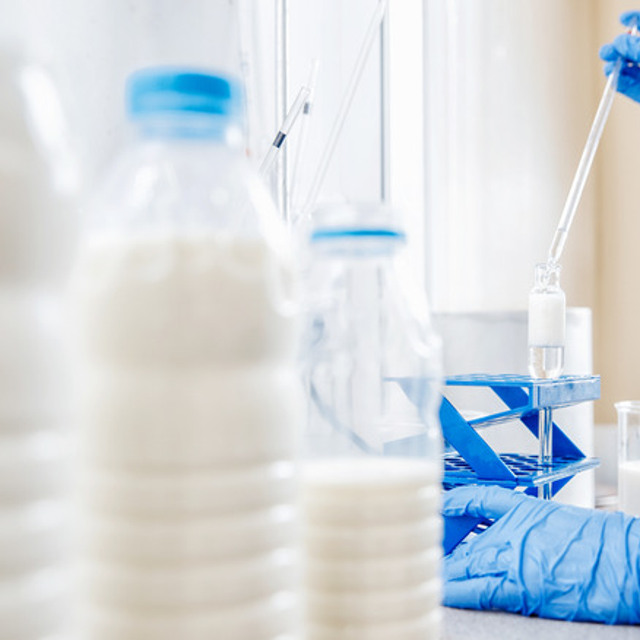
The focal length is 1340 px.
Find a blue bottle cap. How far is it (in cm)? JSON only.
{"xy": [181, 92], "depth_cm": 45.7}
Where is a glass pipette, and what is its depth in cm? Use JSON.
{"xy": [586, 161], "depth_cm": 88.7}
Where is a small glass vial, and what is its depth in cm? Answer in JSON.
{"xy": [547, 323], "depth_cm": 89.4}
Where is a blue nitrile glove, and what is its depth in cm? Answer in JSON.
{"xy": [577, 563], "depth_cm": 66.3}
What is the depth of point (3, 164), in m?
0.418
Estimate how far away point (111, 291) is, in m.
0.451
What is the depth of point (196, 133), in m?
0.467
